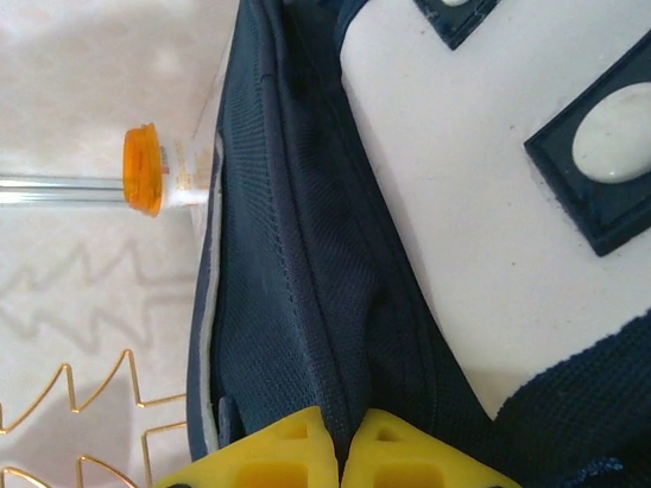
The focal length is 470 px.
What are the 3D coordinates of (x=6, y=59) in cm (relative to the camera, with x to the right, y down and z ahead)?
(-33.4, -19.3, 50.1)

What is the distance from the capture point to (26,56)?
0.50 meters

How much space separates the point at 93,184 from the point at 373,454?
76.4cm

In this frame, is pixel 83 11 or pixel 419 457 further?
pixel 83 11

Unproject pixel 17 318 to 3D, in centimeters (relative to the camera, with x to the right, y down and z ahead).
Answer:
(-41.3, 10.1, 62.9)

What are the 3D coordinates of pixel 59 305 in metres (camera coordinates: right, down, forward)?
(-0.374, 0.087, 0.661)

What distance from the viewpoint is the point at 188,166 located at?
1.615 ft

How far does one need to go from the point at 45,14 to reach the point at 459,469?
0.56 m

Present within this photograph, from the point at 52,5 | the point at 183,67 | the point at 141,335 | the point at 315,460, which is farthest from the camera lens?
the point at 141,335

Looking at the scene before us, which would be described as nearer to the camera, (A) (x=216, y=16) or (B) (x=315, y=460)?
(B) (x=315, y=460)

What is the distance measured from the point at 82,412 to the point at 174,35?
48.7 cm

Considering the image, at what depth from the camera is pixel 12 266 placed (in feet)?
2.15

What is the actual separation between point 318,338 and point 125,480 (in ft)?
1.61

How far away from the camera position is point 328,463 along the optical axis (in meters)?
0.07

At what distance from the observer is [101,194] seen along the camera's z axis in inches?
29.09

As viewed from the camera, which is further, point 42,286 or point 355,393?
point 42,286

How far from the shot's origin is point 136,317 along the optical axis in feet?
2.31

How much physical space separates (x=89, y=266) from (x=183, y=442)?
294 mm

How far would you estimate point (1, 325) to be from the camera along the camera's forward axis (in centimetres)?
61.7

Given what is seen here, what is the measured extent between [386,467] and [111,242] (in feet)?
2.46

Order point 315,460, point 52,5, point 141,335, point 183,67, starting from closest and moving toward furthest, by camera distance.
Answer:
point 315,460, point 52,5, point 183,67, point 141,335

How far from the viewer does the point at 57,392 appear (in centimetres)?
61.2

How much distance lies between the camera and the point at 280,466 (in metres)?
0.07
